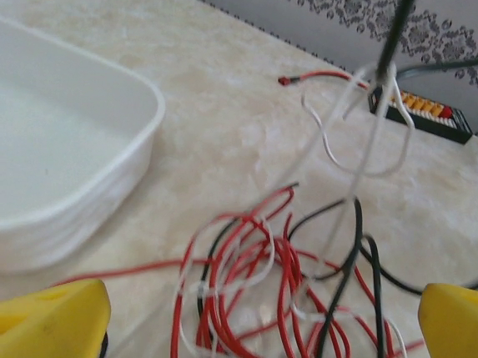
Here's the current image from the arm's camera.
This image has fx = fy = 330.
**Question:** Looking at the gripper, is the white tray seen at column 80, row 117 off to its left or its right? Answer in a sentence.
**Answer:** The lateral correction needed for the white tray seen at column 80, row 117 is to the left.

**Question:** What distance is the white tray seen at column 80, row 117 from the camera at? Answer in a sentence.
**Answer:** Along the camera's viewing axis, the white tray seen at column 80, row 117 is 285 mm out.

